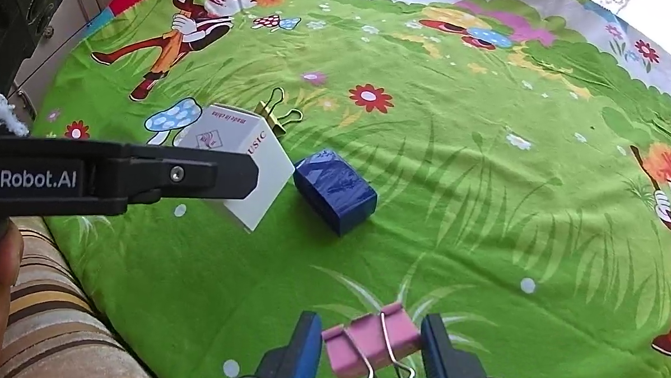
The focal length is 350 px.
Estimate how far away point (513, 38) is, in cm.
36.0
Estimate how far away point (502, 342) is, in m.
0.181
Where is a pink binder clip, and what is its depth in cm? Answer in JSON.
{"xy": [377, 341], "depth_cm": 11.6}
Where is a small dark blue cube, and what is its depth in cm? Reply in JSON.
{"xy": [337, 192], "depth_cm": 19.6}
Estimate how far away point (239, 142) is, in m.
0.136
